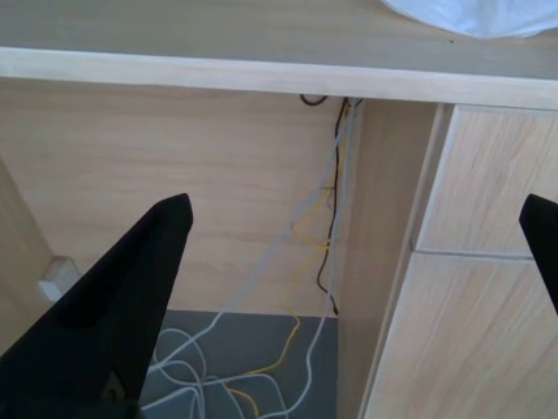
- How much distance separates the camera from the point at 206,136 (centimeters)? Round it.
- 81 centimeters
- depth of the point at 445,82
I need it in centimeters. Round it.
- 22 centimeters
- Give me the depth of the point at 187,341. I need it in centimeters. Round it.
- 110 centimeters
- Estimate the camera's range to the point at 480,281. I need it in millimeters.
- 321 millimeters
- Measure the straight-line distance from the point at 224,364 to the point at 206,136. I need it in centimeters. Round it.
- 57 centimeters
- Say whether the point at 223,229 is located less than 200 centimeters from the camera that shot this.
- yep
